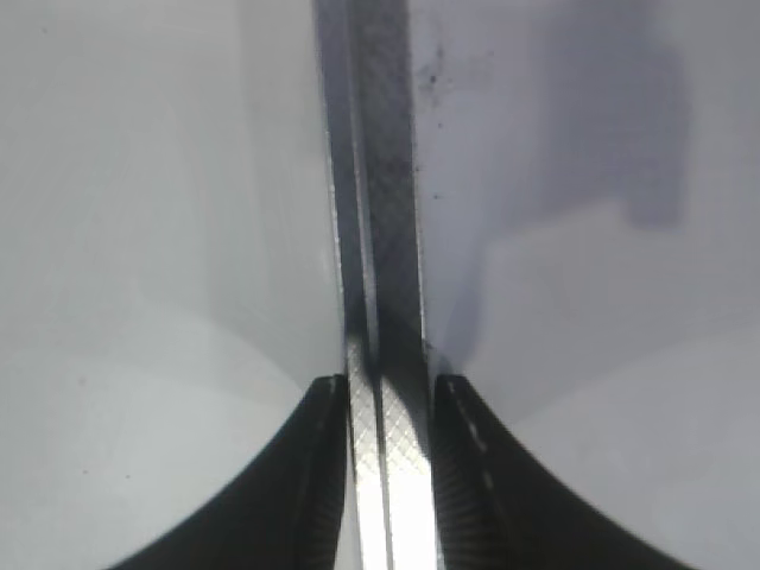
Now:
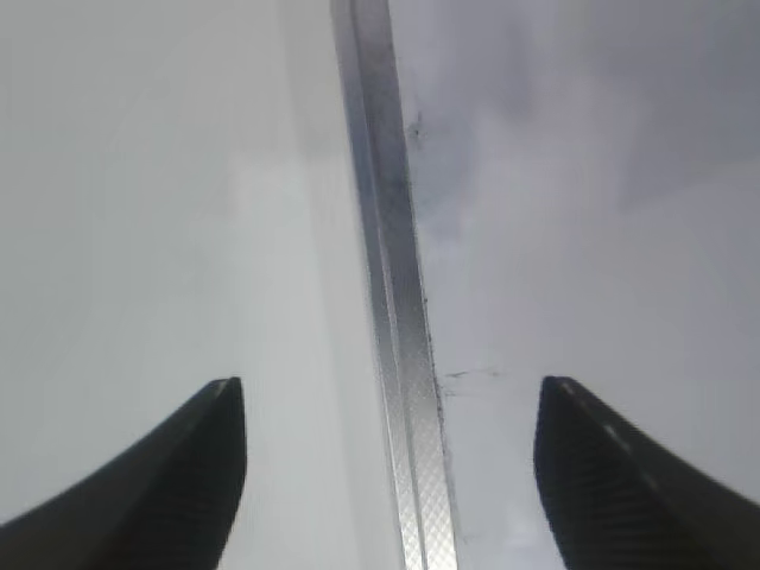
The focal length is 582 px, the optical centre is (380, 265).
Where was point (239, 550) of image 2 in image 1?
out of view
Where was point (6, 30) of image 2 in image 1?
out of view
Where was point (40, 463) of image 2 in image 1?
out of view
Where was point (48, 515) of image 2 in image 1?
on the gripper
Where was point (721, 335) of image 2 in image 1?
out of view
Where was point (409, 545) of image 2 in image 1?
out of view
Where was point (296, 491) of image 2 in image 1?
out of view
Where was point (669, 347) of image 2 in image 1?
out of view
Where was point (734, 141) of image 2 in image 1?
out of view
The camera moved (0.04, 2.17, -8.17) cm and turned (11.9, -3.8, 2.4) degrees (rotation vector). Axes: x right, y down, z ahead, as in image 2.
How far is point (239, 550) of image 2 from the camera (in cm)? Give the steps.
Same point in image 1: out of view, so can't triangulate
Depth by eye ≈ 19.6 cm
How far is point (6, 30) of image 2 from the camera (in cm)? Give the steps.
Same point in image 1: out of view, so can't triangulate
Depth by eye ≈ 18.5 cm
